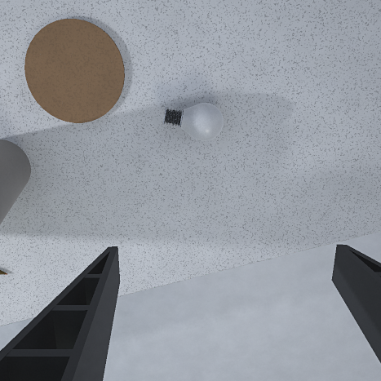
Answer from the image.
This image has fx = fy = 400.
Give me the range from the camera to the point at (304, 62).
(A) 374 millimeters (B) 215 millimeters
A
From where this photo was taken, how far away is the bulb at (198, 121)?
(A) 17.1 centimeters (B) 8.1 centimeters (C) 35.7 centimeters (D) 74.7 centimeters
C
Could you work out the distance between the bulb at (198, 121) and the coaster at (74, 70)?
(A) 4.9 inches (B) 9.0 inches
A
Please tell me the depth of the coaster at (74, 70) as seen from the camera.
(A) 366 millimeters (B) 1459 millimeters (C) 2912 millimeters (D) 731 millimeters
A
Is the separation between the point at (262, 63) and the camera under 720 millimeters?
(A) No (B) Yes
B
